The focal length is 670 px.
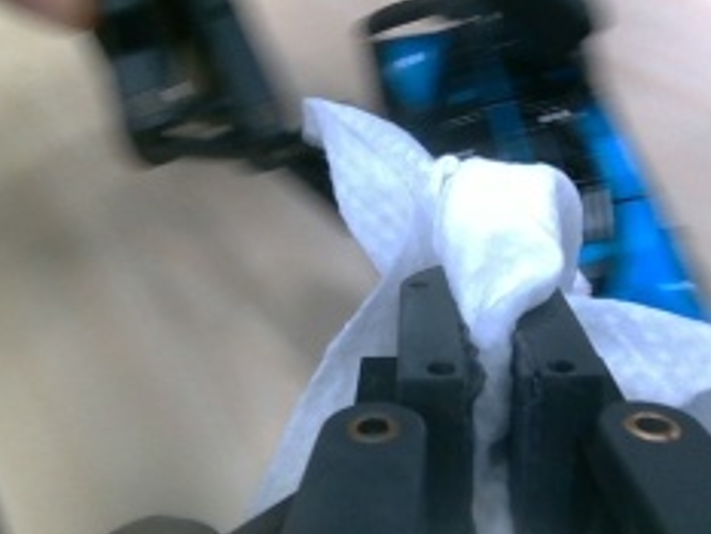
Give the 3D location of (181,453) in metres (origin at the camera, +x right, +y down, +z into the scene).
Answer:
(-0.044, 0.047, 0.172)

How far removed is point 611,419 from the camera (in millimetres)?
65

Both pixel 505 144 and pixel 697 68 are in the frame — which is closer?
pixel 505 144

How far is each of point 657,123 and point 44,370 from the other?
0.20 metres

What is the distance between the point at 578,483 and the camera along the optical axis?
71 mm

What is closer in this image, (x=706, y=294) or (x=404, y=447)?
(x=404, y=447)

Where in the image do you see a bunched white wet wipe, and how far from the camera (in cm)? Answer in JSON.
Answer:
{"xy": [501, 245], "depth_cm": 9.0}

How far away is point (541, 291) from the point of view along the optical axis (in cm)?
8.7

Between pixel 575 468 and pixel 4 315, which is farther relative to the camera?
pixel 4 315

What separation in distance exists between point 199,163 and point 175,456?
0.11 metres

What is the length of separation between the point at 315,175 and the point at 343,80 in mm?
118

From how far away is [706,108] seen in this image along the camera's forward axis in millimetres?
194

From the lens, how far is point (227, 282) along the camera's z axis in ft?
0.66

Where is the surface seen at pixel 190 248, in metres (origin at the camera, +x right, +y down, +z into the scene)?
(-0.051, -0.006, 0.214)

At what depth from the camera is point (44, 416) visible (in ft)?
0.62

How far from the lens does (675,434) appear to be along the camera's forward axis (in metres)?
0.06

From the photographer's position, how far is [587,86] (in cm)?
17.5

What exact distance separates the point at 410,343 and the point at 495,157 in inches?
3.71
